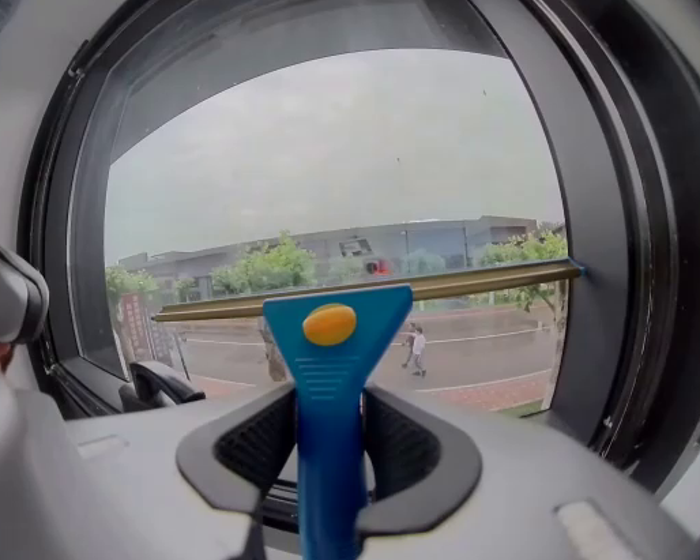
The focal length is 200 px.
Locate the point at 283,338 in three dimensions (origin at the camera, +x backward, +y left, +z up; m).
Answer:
(-0.095, 0.032, -0.029)

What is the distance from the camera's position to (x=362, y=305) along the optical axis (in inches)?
3.92

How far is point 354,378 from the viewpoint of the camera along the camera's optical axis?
90 millimetres

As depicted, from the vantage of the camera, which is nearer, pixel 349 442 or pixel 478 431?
pixel 478 431

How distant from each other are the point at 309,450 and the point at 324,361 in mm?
42

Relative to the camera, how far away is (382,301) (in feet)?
0.330

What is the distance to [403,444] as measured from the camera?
6.3 centimetres

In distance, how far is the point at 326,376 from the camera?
0.091 m

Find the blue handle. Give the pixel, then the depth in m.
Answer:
(326, 459), 0.073 m

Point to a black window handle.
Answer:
[158, 383]

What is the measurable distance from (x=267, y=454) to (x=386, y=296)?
8.9cm

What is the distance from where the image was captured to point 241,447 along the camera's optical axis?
5.0cm

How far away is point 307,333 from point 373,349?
0.108 ft

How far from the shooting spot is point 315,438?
3.04 inches

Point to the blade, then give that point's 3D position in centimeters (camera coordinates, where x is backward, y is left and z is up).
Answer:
[369, 293], at (-10.1, -1.0, -0.7)

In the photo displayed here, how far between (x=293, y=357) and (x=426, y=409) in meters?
0.063

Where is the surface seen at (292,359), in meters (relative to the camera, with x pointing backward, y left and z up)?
(-0.093, 0.028, -0.038)

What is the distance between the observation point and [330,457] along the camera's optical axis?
7.4 cm

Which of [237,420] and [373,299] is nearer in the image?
[237,420]

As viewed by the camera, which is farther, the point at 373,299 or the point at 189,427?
the point at 373,299
